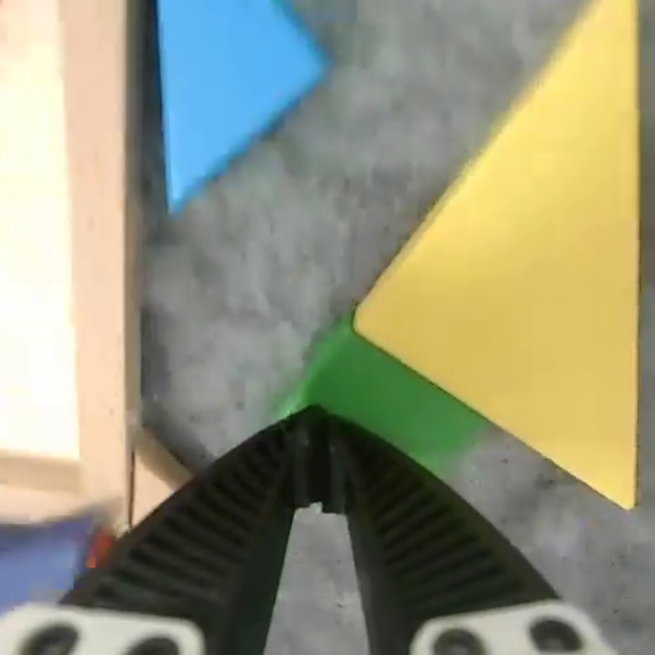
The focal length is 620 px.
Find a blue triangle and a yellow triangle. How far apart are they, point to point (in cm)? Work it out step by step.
Blue triangle: at (223, 70), depth: about 9.0 cm
Yellow triangle: at (542, 302), depth: about 10.7 cm
Offset in the image plane: about 6.1 cm
Depth offset = 10.7 - 9.0 = 1.7 cm
Total distance = sqrt(offset in the image plane^2 + depth offset^2) = sqrt(6.1^2 + 1.7^2) = 6.3 cm
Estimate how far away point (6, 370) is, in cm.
12.1
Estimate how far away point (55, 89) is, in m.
0.098
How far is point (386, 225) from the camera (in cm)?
10.9
